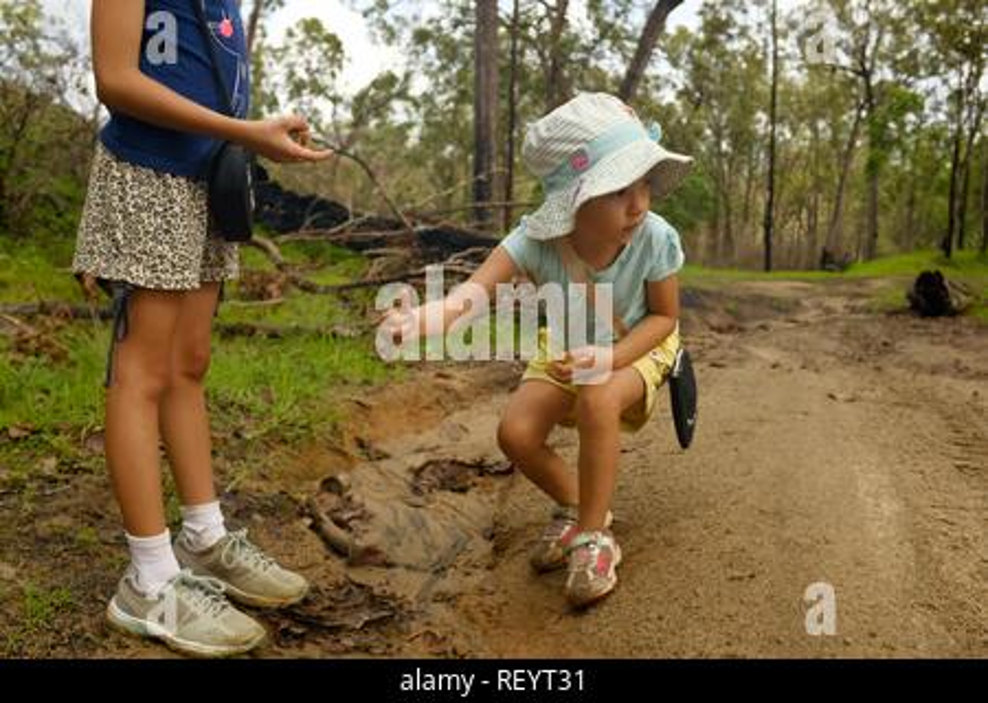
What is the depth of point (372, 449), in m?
3.82
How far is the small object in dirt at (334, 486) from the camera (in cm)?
317.2
